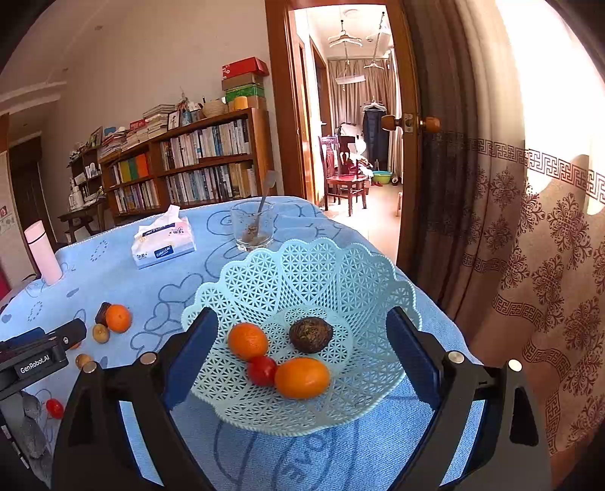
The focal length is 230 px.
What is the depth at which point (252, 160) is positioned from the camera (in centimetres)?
122.6

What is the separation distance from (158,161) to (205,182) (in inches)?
17.57

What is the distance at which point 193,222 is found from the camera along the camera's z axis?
0.509 meters

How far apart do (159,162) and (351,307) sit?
1687 millimetres

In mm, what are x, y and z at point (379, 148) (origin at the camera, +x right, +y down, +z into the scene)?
(1574, -1949, 4104)

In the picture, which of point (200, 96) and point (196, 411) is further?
point (200, 96)

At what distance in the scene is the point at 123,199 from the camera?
1.623 metres

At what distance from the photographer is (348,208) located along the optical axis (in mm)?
2773

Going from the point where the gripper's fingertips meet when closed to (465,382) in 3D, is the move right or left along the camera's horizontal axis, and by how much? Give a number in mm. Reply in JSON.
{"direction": "right", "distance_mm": 53}

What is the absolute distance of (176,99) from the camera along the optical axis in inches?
47.60

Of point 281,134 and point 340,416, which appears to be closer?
point 340,416

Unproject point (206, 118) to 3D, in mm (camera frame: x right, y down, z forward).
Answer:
(-538, -748, 1122)

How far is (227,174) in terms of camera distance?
4.341ft

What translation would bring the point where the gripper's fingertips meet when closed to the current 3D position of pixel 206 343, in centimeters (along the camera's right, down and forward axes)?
(-4.4, 0.8, -3.5)

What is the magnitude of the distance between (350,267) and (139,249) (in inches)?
14.55

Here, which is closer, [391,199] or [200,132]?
[200,132]

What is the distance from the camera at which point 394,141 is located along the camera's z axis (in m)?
3.886

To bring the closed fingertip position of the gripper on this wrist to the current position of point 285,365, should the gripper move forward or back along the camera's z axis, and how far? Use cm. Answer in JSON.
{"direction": "forward", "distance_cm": 3.9}

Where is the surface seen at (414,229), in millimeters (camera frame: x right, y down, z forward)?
(364, -56, 675)

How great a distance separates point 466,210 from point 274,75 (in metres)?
1.273

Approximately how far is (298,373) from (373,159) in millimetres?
4680

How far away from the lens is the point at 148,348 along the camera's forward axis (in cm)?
21.5

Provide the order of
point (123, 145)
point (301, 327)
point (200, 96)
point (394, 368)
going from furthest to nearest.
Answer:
1. point (123, 145)
2. point (200, 96)
3. point (301, 327)
4. point (394, 368)

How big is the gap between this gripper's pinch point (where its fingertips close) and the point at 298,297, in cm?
14.4

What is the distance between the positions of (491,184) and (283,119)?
3.830 ft

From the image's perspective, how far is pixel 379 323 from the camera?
0.666 ft

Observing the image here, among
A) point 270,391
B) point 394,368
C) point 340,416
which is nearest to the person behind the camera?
point 340,416
